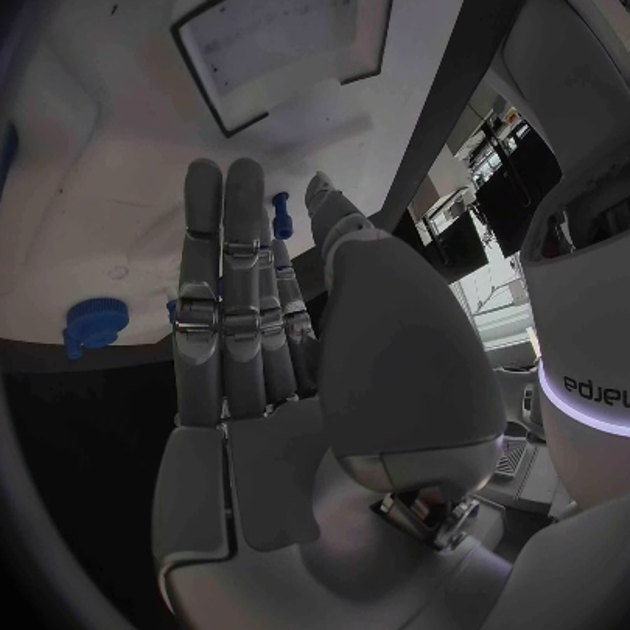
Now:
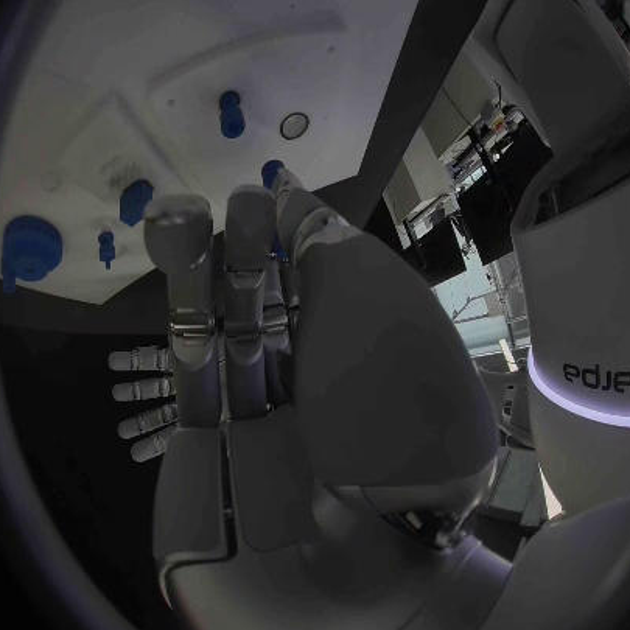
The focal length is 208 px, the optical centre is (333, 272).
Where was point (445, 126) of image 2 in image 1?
[459, 124]
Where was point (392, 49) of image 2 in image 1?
[411, 123]
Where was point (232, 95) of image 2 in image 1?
[283, 195]
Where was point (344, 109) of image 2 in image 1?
[370, 175]
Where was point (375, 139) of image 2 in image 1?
[396, 183]
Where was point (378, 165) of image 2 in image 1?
[399, 198]
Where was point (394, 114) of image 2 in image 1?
[412, 162]
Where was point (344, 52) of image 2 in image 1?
[371, 140]
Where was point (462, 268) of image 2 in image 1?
[484, 261]
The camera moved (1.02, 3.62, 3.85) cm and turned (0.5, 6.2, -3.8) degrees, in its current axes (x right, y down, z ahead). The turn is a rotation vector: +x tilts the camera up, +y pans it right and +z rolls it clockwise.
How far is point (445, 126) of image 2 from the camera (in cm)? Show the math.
Match in image 1: (459, 124)
Lens distortion: too large to triangulate
Depth ≈ 82.2 cm
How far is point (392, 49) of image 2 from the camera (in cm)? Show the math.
Match in image 1: (411, 123)
Lens distortion: too large to triangulate
Depth ≈ 11.2 cm
